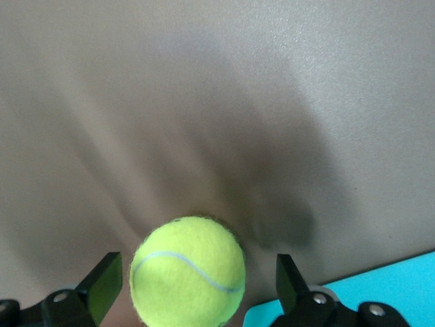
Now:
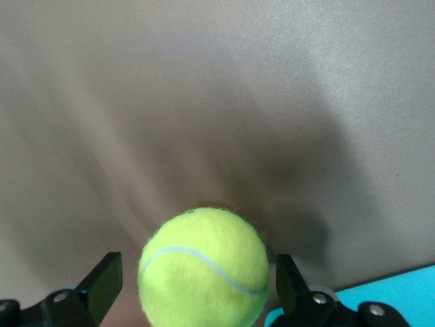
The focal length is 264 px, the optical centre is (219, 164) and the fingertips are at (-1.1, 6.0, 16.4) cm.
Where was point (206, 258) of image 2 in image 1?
[190, 261]
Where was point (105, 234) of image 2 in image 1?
[98, 239]
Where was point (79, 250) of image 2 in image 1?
[73, 253]
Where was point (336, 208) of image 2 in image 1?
[319, 205]
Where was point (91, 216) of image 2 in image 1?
[85, 222]
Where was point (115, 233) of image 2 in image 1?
[108, 238]
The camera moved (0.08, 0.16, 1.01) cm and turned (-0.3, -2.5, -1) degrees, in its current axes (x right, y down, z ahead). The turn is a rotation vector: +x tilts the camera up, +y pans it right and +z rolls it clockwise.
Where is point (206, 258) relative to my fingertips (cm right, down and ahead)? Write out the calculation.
In image 1: (190, 261)
Lens distortion: small
Corrected for the turn = (190, 261) rotated by (0.3, 2.5, 1) degrees = (200, 259)
Disparity in x = 200 - 206 = -6 px, too small to triangulate
Depth by eye ≈ 11.6 cm
Right of the camera = (x - centre x) * depth / focal length = (206 - 219) * 11.6 / 264 = -0.6 cm
Down from the camera = (y - centre y) * depth / focal length = (258 - 164) * 11.6 / 264 = 4.1 cm
Offset = (right, down, depth) - fingertips = (-0.6, 4.1, 11.6) - (-1.1, 6.0, 16.4) = (0.5, -1.9, -4.8) cm
Would closing now pinch that exact spot? no
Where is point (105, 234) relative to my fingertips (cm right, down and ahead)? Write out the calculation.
In image 1: (98, 239)
Lens distortion: small
Corrected for the turn = (98, 239) rotated by (0.3, 2.5, 1) degrees = (111, 234)
Disparity in x = 111 - 105 = 6 px, too small to triangulate
Depth by eye ≈ 18.3 cm
Right of the camera = (x - centre x) * depth / focal length = (105 - 219) * 18.3 / 264 = -7.9 cm
Down from the camera = (y - centre y) * depth / focal length = (234 - 164) * 18.3 / 264 = 4.9 cm
Offset = (right, down, depth) - fingertips = (-7.9, 4.9, 18.3) - (-1.1, 6.0, 16.4) = (-6.8, -1.1, 1.9) cm
Would closing now pinch that exact spot? no
